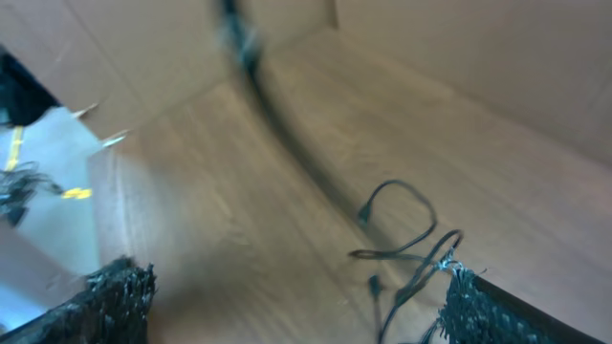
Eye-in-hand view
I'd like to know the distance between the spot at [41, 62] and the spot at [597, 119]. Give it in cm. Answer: 104.6 centimetres
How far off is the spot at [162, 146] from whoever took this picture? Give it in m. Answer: 0.783 metres
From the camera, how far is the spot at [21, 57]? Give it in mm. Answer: 646 millimetres
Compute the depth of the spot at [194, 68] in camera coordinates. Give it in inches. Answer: 33.6 inches
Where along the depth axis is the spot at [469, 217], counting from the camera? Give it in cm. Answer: 48.3 centimetres
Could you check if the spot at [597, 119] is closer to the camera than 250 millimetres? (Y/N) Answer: N
